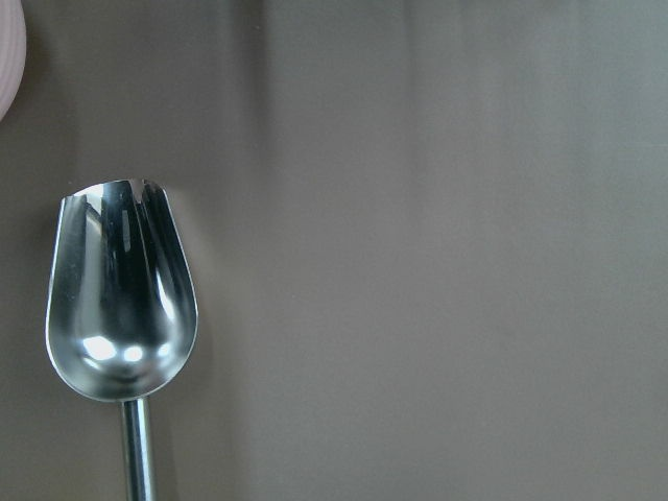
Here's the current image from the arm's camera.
please estimate depth for the point at (65,308)
Answer in cm. Round it.
That's 32 centimetres.
How far away does the point at (116,291) sit from the point where this was shot, in cm? Round it.
Somewhere near 32 centimetres.
Along the viewing direction, how far away is the point at (542,120), in cm? Round it.
About 36 centimetres.
